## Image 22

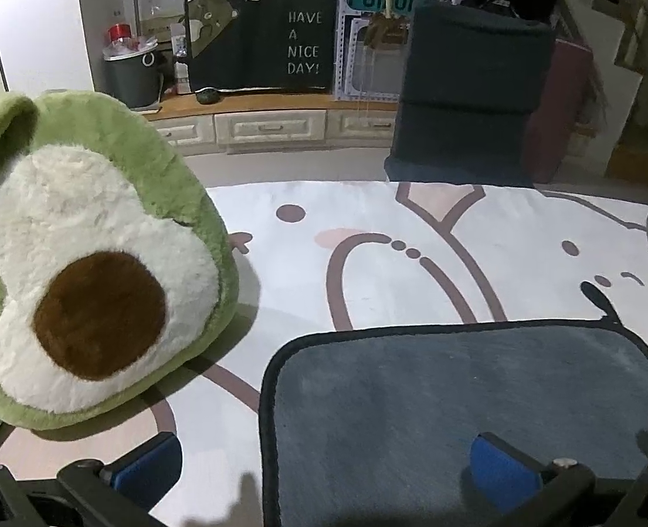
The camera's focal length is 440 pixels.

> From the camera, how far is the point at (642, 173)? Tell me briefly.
I'd estimate 2.16 m.
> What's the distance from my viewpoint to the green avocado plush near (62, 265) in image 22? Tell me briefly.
Estimated at 0.18 m.
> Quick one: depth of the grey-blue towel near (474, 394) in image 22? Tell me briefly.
Around 0.24 m.
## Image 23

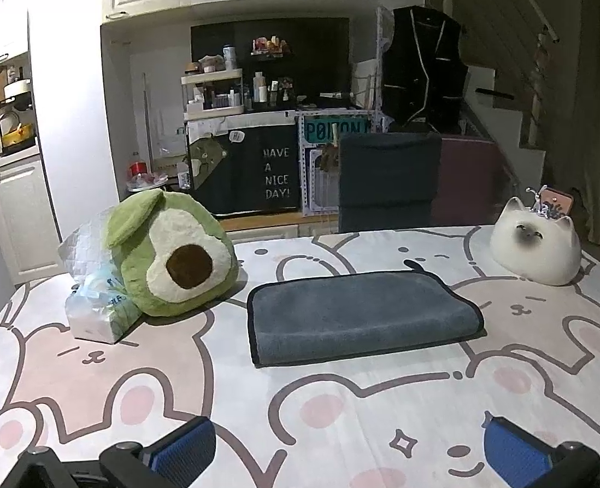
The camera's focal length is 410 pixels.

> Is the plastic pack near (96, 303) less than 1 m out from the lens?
yes
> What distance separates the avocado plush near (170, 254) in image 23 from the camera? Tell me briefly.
0.55 m from the camera.
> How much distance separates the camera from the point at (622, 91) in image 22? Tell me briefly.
Close to 1.78 m.
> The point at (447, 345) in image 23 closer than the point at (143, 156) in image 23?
yes
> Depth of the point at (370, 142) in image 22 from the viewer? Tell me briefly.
Around 1.97 m.
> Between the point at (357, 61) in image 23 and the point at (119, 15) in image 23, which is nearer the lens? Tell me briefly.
That's the point at (119, 15) in image 23.
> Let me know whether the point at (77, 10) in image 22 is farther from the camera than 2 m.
no
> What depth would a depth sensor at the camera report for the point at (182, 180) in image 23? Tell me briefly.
The point at (182, 180) in image 23 sits about 2.37 m away.
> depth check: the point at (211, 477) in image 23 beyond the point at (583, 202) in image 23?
no
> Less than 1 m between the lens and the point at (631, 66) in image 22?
no
